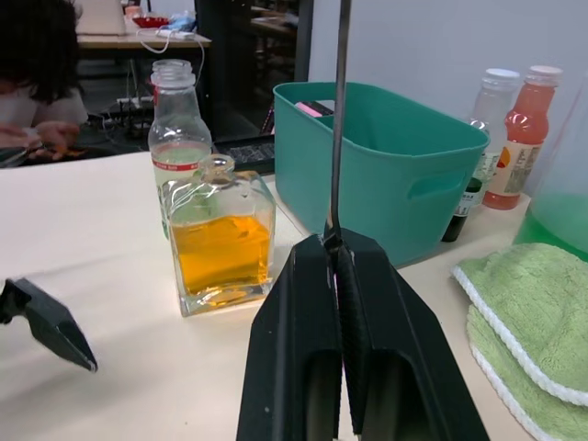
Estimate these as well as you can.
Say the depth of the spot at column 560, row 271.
roughly 31.8 cm
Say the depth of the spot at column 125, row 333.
roughly 31.6 cm
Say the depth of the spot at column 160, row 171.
roughly 38.3 cm
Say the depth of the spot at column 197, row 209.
roughly 29.6 cm
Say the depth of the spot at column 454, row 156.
roughly 33.7 cm
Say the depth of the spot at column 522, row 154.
roughly 49.0 cm
